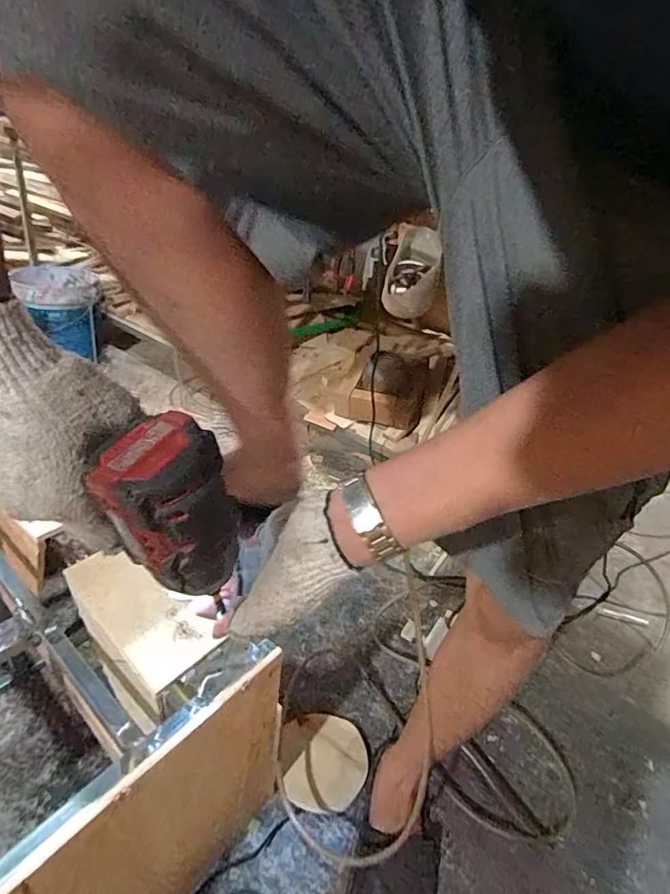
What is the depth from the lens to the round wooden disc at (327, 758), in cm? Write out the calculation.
Opposite edges: (322, 714), (322, 815)
Real size across the view ≈ 16.4 cm
Apparent size = 815 - 714 = 101 px
Focal length ≈ 490 px
Depth = focal length · real size / apparent size = 490 · 16.4 / 101 = 79.6 cm
